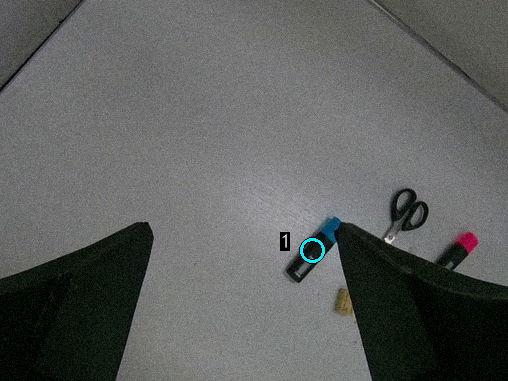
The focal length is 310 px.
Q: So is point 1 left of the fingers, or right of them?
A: right
